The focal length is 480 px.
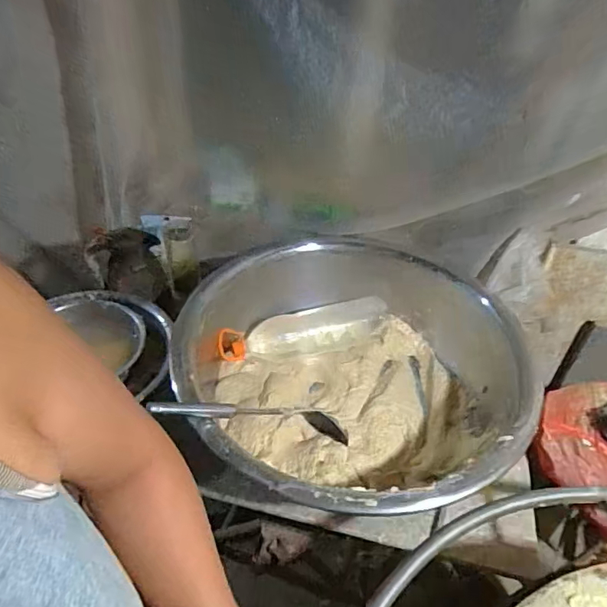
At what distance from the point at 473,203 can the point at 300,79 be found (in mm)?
413

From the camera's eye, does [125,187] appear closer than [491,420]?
No

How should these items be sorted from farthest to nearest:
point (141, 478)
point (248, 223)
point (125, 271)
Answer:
point (248, 223)
point (125, 271)
point (141, 478)

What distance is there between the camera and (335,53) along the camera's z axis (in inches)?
33.41

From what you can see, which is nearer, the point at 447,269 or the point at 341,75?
the point at 341,75

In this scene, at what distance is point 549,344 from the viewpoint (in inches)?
42.97

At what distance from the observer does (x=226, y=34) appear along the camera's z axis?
93.7 cm

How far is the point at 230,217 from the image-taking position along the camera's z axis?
1.132 m

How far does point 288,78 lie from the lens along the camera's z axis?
0.954 m

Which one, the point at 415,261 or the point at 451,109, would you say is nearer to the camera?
the point at 451,109

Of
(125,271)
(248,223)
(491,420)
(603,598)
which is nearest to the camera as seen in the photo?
(603,598)

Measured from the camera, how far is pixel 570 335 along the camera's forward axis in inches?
41.98

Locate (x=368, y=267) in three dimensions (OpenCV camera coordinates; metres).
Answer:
(0.147, -0.081, 1.088)

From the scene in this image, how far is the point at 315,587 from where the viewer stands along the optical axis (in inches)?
49.47

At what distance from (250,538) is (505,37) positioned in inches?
46.74

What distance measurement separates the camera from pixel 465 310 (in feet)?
3.303

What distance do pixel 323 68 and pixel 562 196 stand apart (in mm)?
489

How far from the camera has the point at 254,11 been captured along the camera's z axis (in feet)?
2.778

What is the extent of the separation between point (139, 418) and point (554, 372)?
39.46 inches

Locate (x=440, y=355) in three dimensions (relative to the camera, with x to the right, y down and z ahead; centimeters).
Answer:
(29.1, 11.1, 102.3)

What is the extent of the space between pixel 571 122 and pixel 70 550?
2.844 feet

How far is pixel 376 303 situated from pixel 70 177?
78.6cm

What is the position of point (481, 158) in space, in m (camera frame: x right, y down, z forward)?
(0.326, -0.267, 0.888)
